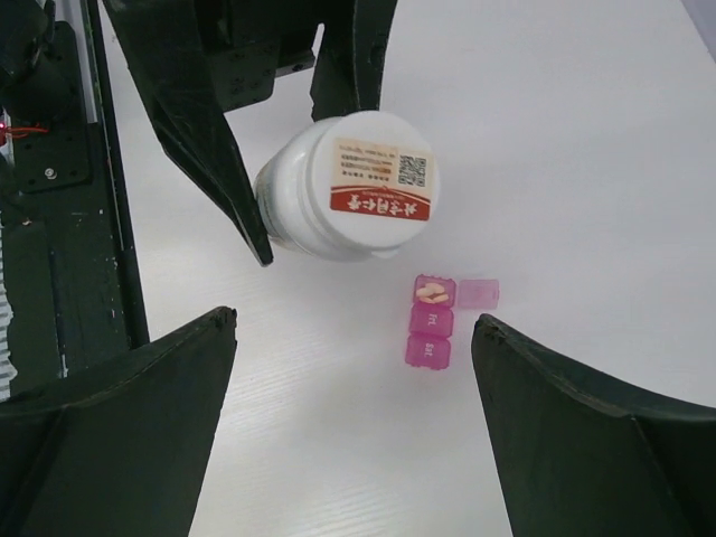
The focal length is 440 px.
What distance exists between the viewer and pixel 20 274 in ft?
1.347

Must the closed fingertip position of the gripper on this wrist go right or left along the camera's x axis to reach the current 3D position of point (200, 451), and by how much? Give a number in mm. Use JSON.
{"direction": "left", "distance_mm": 41}

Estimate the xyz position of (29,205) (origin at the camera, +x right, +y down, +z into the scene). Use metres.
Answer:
(-0.326, -0.062, 0.428)

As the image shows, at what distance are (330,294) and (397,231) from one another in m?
0.304

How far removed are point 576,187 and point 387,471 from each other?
350mm

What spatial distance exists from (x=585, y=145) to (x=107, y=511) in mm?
534

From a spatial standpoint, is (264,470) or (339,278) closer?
(264,470)

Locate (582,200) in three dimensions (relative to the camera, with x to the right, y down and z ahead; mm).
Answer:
(239, -72, 467)

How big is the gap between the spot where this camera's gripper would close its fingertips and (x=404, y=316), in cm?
28.0

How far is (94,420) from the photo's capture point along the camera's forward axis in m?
0.072

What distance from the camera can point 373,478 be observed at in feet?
1.264

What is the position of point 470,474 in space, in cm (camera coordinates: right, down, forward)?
(9.9, 18.5, 39.0)

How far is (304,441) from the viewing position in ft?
1.279

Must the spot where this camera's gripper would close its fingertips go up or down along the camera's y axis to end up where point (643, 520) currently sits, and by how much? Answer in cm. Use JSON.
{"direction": "down", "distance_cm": 1.9}

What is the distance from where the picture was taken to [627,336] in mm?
430

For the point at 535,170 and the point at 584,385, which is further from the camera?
the point at 535,170

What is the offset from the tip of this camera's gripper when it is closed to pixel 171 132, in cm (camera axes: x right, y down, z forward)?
(-7.8, -7.6, 3.8)

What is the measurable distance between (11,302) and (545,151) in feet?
1.829

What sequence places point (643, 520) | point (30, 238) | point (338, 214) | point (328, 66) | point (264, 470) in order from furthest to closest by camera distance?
1. point (30, 238)
2. point (264, 470)
3. point (328, 66)
4. point (338, 214)
5. point (643, 520)

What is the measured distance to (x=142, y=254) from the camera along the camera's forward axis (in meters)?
0.425

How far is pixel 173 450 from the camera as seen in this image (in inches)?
4.02

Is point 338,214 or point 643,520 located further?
point 338,214

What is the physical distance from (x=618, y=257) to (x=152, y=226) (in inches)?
18.72

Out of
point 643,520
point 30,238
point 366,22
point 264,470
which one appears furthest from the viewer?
point 30,238

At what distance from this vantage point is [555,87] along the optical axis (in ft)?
1.647

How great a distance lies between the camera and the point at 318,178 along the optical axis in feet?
0.394

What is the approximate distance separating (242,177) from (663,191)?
0.486 m
